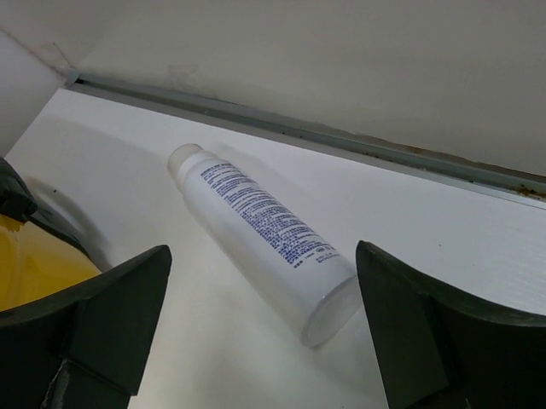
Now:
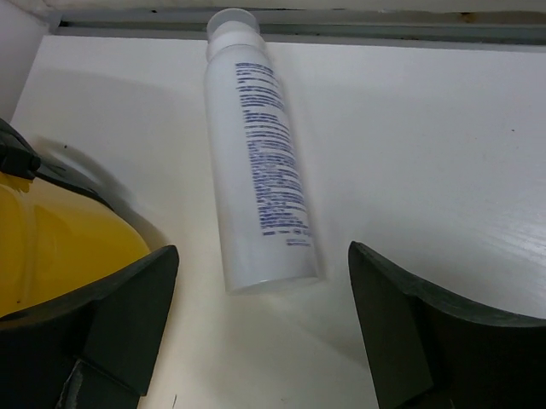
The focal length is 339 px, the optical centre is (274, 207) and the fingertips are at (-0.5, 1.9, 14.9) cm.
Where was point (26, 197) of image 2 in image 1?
[17, 237]
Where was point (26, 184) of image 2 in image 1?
[18, 226]
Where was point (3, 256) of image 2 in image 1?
out of view
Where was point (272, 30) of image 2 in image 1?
[263, 126]
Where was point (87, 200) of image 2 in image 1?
[67, 247]
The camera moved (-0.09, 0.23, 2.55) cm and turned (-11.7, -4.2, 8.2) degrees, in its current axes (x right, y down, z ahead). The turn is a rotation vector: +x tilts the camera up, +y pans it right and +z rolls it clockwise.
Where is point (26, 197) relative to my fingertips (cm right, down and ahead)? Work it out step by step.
In image 1: (17, 237)
Lens distortion: small
Corrected for the turn = (17, 237) rotated by (11.7, 4.2, -8.2) degrees = (57, 201)
Shift in x = 57 − 26 = 31 px
Pixels from centre = 57 − 274 = -217 px
Depth = (focal length × move right − pixels from centre × move ahead) ÷ shift = (339 × (-0.09) − (-217) × 2.55) ÷ 31 = (-30.51 − (-553.35)) ÷ 31 = 522.84 ÷ 31 = 16.9 cm
Right of the camera ≈ -12.6 cm
Down from the camera ≈ -0.5 cm
Offset = (right, down, depth) − fingertips = (-12.6, -0.5, 16.9) − (-0.5, 1.9, 14.9) = (-12.1, -2.4, 2.0) cm
Would the fingertips close on that exact spot? no
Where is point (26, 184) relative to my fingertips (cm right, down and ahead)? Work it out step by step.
In image 1: (18, 226)
Lens distortion: small
Corrected for the turn = (18, 226) rotated by (11.7, 4.2, -8.2) degrees = (55, 190)
Shift in x = 55 − 26 = 29 px
Pixels from centre = 55 − 274 = -219 px
Depth = (focal length × move right − pixels from centre × move ahead) ÷ shift = (339 × (-0.09) − (-219) × 2.55) ÷ 29 = (-30.51 − (-558.45)) ÷ 29 = 527.94 ÷ 29 = 18.2 cm
Right of the camera ≈ -13.5 cm
Down from the camera ≈ -1.2 cm
Offset = (right, down, depth) − fingertips = (-13.5, -1.2, 18.2) − (-0.5, 1.9, 14.9) = (-13.0, -3.1, 3.3) cm
Would the fingertips close on that exact spot? no
